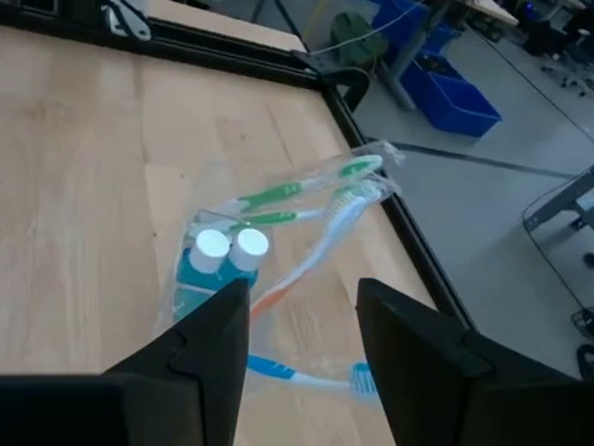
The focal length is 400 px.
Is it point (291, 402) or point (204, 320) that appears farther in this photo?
point (291, 402)

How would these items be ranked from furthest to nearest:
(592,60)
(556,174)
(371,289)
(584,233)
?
(592,60)
(556,174)
(584,233)
(371,289)

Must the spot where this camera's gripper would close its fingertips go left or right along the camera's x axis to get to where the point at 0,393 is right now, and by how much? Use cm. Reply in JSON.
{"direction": "left", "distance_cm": 2.7}

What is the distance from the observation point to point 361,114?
8.429 ft

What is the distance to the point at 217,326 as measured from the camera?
0.239ft

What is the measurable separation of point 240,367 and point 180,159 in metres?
0.37

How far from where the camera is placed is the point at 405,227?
506mm

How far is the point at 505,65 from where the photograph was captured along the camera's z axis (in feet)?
15.79

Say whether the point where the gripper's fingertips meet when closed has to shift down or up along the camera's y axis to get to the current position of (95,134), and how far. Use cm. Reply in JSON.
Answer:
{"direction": "up", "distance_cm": 11.1}

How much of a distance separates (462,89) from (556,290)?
5.232 ft

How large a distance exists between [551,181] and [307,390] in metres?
3.49

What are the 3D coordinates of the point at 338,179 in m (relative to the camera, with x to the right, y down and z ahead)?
(0.027, -0.029, 0.268)

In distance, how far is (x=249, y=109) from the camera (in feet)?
1.79

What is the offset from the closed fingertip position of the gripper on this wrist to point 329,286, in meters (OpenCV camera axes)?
(0.031, 0.046, 0.300)

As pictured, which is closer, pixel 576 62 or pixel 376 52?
pixel 376 52

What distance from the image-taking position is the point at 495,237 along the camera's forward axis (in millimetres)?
2321

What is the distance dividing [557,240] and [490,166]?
0.64m

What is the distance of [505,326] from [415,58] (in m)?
2.07

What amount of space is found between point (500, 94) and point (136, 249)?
14.593ft

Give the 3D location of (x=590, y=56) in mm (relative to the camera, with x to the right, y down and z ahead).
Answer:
(3522, -2006, 5083)

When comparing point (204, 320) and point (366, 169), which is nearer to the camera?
point (204, 320)

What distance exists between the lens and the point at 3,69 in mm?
393

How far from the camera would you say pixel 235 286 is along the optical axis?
0.10 meters

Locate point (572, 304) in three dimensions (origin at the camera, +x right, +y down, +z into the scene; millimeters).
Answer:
(1451, 430, 2223)

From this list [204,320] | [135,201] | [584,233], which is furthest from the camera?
[584,233]

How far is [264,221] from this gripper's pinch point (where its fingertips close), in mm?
192

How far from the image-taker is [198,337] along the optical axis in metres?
0.07
